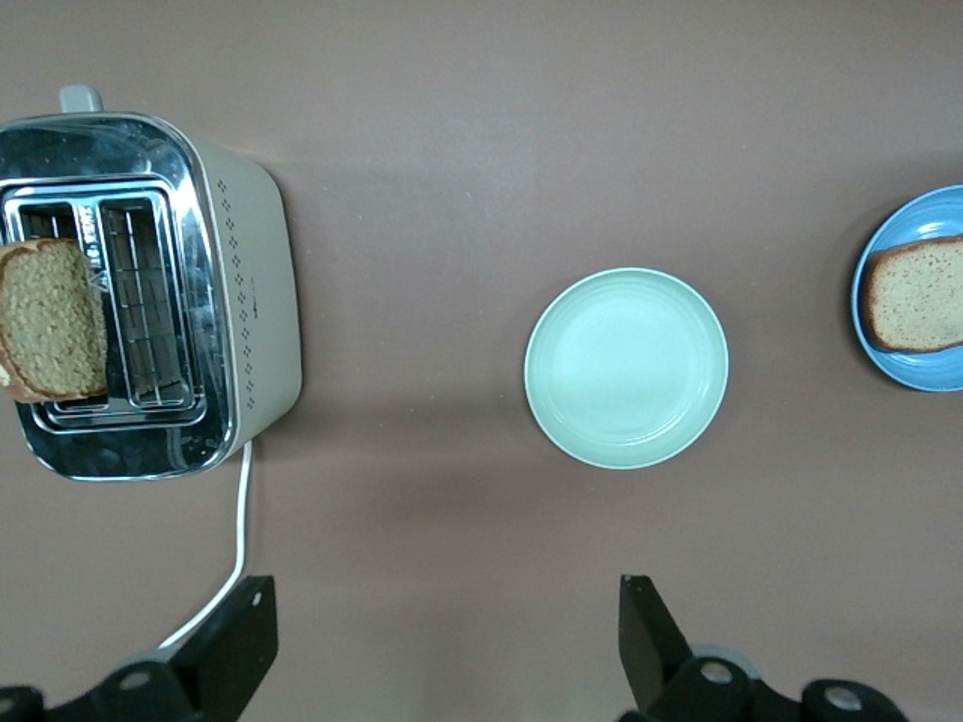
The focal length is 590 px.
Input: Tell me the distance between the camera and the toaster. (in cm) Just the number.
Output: 45.7
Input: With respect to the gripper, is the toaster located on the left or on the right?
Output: left
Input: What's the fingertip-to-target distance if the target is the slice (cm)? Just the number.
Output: 36.2
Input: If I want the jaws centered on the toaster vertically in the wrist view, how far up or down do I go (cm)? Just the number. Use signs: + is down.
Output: -8.8
